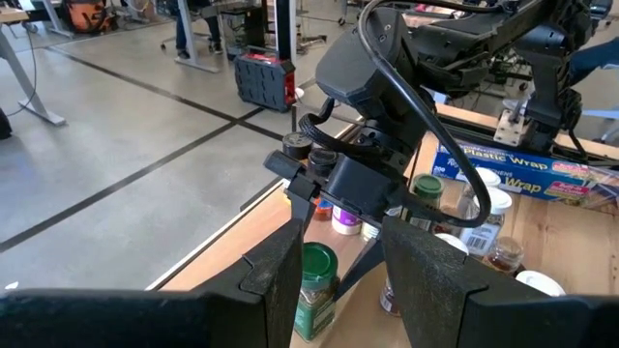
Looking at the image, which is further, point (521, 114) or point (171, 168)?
point (171, 168)

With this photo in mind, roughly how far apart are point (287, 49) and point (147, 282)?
199.0 cm

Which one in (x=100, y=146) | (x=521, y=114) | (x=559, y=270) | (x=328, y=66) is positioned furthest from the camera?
(x=100, y=146)

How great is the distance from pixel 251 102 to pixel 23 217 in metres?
1.76

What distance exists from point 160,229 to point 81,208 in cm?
51.5

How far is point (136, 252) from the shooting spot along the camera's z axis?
1471 mm

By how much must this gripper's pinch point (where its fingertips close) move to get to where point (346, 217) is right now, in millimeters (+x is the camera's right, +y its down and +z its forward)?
(38, 38, 320)

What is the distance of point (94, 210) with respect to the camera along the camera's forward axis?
5.560 feet

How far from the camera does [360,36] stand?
219 mm

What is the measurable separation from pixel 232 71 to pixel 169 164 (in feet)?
5.82

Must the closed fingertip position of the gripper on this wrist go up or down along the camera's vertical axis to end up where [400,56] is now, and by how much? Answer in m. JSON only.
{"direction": "up", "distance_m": 0.110}

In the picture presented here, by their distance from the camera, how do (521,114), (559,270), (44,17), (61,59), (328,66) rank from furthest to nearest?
(44,17) > (61,59) > (521,114) > (559,270) > (328,66)

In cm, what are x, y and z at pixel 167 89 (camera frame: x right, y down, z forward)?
(-140.8, -85.5, 305.4)

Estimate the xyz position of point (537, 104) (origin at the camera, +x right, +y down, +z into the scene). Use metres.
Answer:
(0.447, -0.142, 0.613)

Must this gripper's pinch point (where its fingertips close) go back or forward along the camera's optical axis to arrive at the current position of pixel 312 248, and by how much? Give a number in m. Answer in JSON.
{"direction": "forward", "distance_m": 0.176}

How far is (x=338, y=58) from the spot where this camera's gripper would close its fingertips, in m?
0.17

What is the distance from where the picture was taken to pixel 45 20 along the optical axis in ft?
15.01

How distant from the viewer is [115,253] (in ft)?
4.80

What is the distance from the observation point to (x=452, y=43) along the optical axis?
0.893ft

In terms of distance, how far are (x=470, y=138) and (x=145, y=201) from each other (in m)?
1.68

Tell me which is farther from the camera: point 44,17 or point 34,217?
point 44,17

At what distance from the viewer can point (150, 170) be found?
1995 mm

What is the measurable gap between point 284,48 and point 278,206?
91.87 inches

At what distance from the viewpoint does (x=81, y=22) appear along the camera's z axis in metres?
4.54

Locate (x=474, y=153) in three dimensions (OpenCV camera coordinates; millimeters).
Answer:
(312, -45, 598)

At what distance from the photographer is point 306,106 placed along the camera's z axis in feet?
8.93

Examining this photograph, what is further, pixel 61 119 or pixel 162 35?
pixel 162 35
